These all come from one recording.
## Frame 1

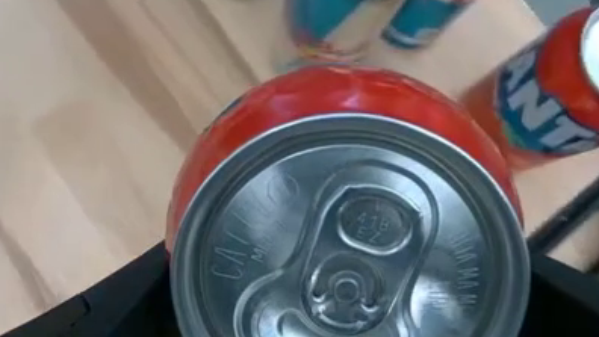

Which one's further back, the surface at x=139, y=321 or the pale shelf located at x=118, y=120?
the pale shelf located at x=118, y=120
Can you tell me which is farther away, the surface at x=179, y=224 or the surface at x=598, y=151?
the surface at x=598, y=151
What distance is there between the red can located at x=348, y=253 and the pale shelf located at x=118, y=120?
approximately 30.6 cm
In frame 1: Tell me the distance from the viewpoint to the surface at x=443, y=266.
approximately 8.0 cm
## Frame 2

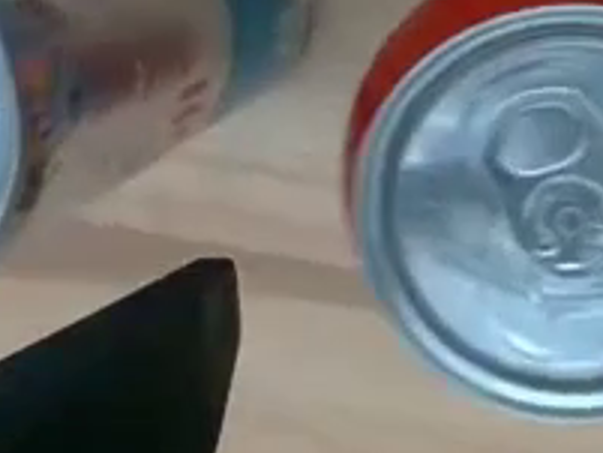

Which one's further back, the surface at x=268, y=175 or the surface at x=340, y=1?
the surface at x=268, y=175
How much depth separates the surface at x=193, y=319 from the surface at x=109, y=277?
approximately 24.7 cm
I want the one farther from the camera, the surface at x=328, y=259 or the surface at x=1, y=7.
the surface at x=328, y=259
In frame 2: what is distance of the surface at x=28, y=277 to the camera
approximately 35.0 cm
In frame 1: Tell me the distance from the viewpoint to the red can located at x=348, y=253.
approximately 7.9 cm
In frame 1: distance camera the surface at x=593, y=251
approximately 38.3 cm
